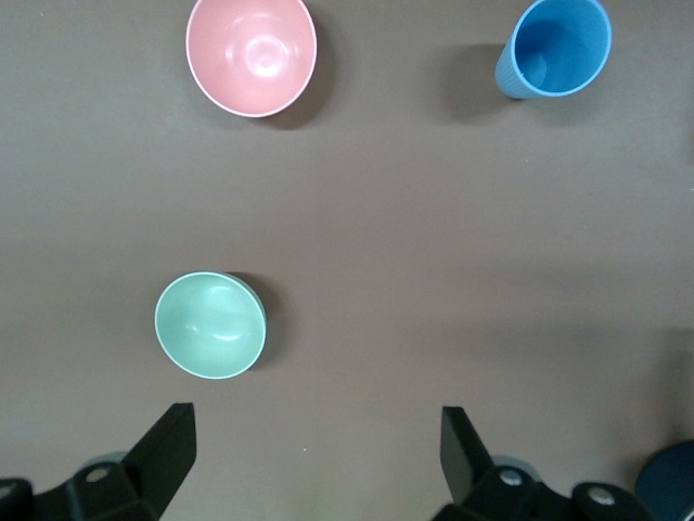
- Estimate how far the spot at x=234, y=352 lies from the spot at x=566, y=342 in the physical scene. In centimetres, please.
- My estimate is 42cm.
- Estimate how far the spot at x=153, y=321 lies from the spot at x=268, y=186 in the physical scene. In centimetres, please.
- My estimate is 24cm.
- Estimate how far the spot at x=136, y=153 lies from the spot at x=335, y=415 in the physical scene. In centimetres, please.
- My estimate is 42cm.
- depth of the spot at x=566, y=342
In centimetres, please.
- I'd estimate 53cm.
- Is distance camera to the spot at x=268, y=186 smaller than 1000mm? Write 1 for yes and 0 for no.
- 1
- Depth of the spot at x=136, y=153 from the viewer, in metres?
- Approximately 0.51m.
